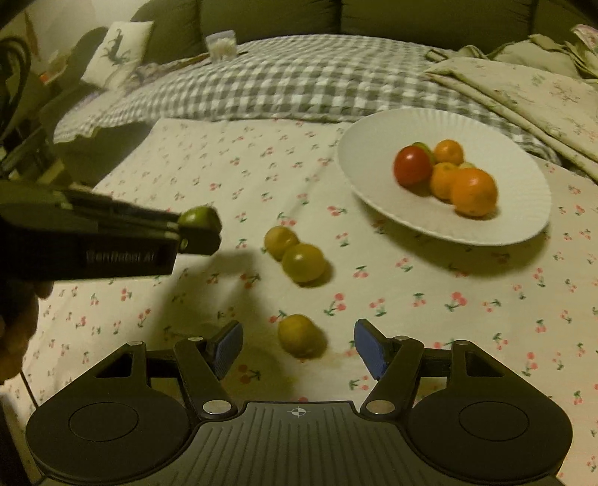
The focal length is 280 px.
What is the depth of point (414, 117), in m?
0.28
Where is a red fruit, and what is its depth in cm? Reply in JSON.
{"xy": [411, 164], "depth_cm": 22.1}
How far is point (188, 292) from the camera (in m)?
0.22
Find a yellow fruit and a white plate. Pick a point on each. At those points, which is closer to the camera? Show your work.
Yellow fruit: pixel (301, 336), depth ≈ 16.3 cm
White plate: pixel (374, 131), depth ≈ 27.0 cm
Compare the depths: 16.3 < 27.0
Answer: yellow fruit
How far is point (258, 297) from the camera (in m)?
0.21
